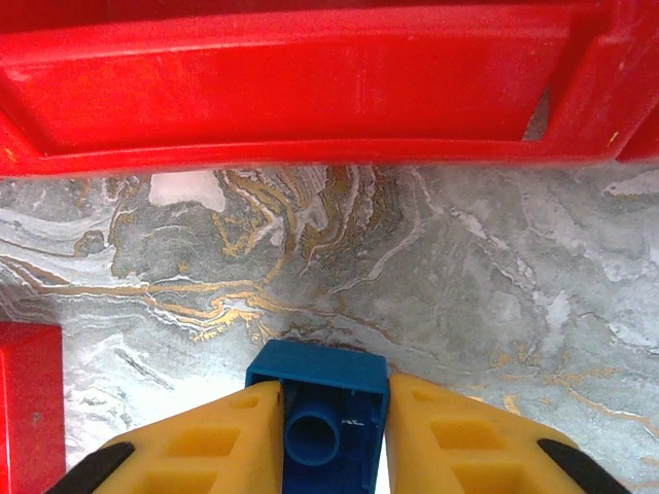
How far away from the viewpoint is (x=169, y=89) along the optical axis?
0.06m

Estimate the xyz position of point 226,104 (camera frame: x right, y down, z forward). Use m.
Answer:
(-0.017, -0.024, 0.066)

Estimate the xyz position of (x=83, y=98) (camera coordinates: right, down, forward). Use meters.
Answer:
(-0.039, -0.024, 0.063)

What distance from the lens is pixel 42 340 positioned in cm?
10.9

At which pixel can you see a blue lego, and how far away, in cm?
[317,368], 9.3 cm

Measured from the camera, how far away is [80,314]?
0.12 m

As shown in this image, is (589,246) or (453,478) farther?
(589,246)

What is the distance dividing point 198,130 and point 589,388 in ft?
0.38

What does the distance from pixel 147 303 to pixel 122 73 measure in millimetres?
71

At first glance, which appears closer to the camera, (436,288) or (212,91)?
(212,91)

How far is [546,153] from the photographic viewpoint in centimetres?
7.1

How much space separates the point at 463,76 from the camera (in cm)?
6.2

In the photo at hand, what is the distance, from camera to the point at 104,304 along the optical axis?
0.375 ft

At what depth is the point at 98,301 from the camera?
0.376ft

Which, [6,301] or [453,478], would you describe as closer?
[453,478]

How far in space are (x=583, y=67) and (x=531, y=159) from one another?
0.02 metres

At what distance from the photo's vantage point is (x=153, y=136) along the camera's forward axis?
0.07 metres

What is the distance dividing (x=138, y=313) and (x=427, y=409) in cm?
8.4
